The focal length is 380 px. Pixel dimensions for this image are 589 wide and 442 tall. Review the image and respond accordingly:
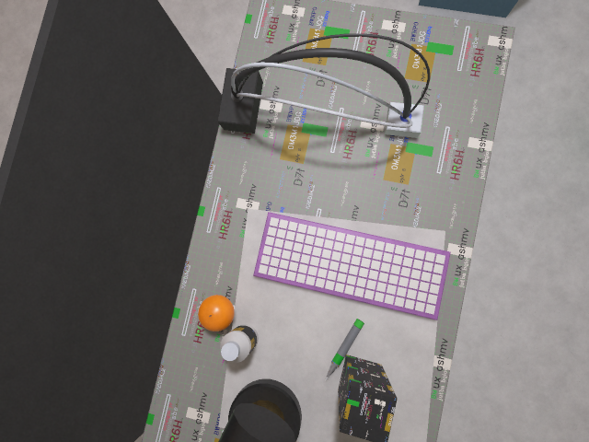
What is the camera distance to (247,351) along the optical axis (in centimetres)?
66.7

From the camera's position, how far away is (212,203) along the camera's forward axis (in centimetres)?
78.8

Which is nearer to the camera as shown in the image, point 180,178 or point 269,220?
point 269,220

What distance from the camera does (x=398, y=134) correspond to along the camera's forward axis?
0.755m

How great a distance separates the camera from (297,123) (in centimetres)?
78.6

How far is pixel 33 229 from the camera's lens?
73.3 centimetres

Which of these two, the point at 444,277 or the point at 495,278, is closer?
the point at 444,277

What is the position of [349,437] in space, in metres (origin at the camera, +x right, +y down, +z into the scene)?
(0.103, 0.407, 0.714)

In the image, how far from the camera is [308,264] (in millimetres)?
739

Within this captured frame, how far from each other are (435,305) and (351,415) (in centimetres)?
27.2

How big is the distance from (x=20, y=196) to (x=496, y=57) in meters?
0.943

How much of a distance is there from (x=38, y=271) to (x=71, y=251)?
9.2cm

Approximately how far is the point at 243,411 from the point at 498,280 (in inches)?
50.06

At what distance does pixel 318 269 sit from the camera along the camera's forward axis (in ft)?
2.416

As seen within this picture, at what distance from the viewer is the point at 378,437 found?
541 millimetres

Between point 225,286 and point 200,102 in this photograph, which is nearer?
point 225,286

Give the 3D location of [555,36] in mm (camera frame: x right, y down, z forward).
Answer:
(1075, -760, 1568)
